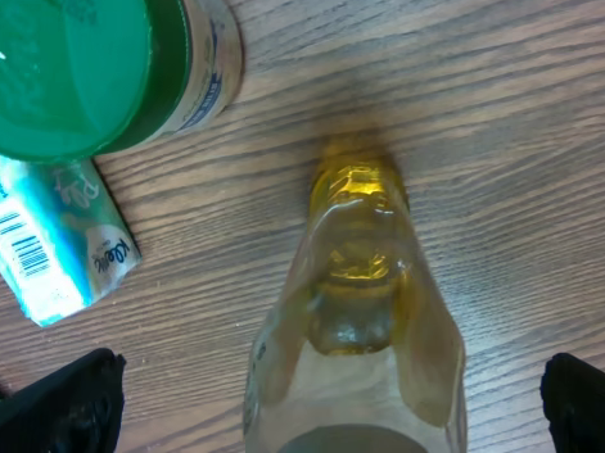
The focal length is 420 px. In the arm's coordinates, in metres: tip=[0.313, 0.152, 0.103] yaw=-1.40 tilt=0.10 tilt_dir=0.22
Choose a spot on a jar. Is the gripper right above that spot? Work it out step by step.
Jar: pixel (84, 73)
Where the gripper would land: (347, 220)
Error right in the image ~ -0.063 m
Error up in the image ~ 0.065 m
Image right, in the arm's axes = (cos(yaw), sin(yaw)) = (cos(-1.40), sin(-1.40)) = (0.170, -0.985)
Image up, in the arm's axes = (-sin(yaw), cos(yaw)) = (0.985, 0.170)
Move = error right * image right + error up * image up = -0.063 * (0.170, -0.985) + 0.065 * (0.985, 0.170) = (0.053, 0.073) m
Goal = tip + move = (0.313, 0.152) + (0.053, 0.073) = (0.366, 0.225) m
Distance to move = sqrt(0.053**2 + 0.073**2) = 0.090 m
Lined up (within 0.02 m)? 0.090 >= 0.02, so no
